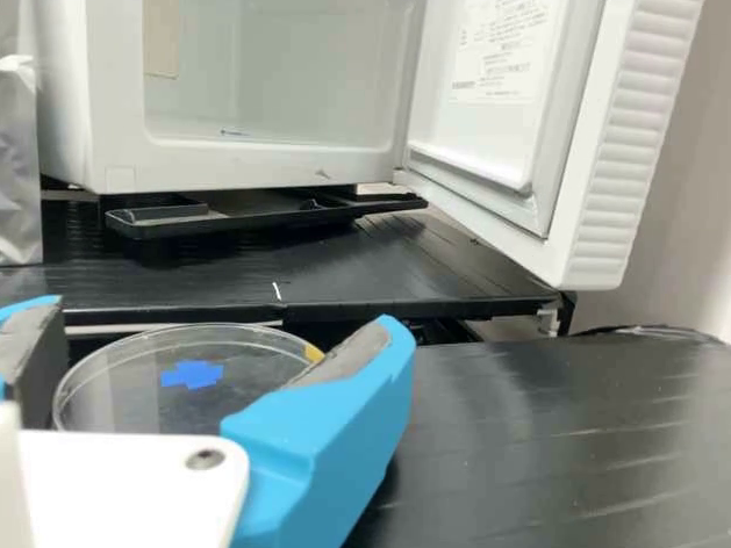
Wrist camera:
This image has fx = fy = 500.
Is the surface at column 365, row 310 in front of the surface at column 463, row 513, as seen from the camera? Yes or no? No
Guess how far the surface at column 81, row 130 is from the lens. 31.8 centimeters
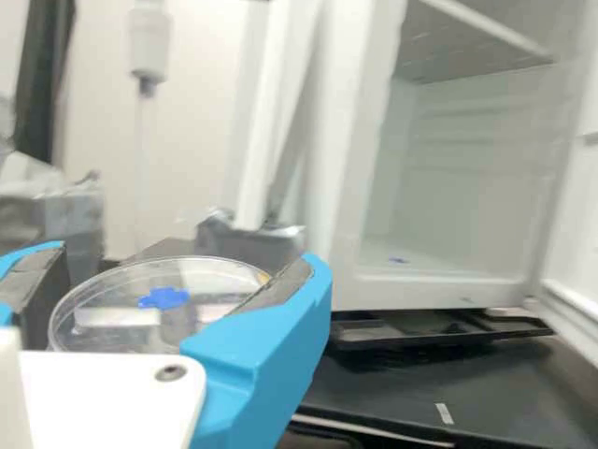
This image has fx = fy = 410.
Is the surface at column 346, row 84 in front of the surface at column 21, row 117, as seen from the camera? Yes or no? Yes
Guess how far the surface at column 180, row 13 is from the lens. 122.0 centimeters
